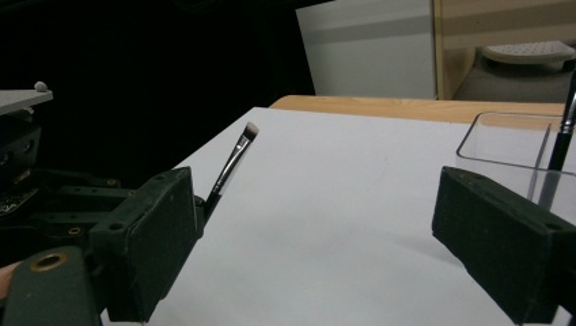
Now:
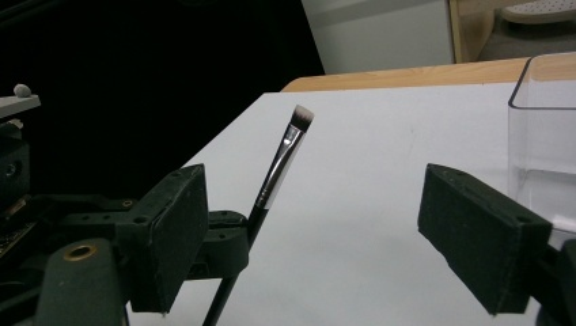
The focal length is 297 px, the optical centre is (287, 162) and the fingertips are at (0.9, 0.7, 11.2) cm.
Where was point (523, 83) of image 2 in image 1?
[470, 135]
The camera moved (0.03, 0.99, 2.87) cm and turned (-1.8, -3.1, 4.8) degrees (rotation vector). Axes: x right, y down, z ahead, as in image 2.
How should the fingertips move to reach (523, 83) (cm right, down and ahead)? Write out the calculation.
Match in image 1: (470, 135)
Lens distortion: small
Without the rotation = (470, 135) rotated by (1.8, 3.1, -4.8) degrees = (490, 108)
Disparity in x = 490 - 523 = -33 px
Pixels from centre = 490 - 287 = 203 px
Depth = (focal length * move right - pixels from centre * move ahead) / disparity = (297 * 0.03 - 203 * 2.87) / (-33) = (8.91 - 582.61) / (-33) = -573.7 / (-33) = 17.4 cm
Right of the camera: about 14.0 cm
Down from the camera: about -4.7 cm
Offset = (right, down, depth) - fingertips = (14.0, -4.7, 17.4) - (0.9, 0.7, 11.2) = (13.1, -5.4, 6.2) cm
Would closing now pinch that exact spot? no
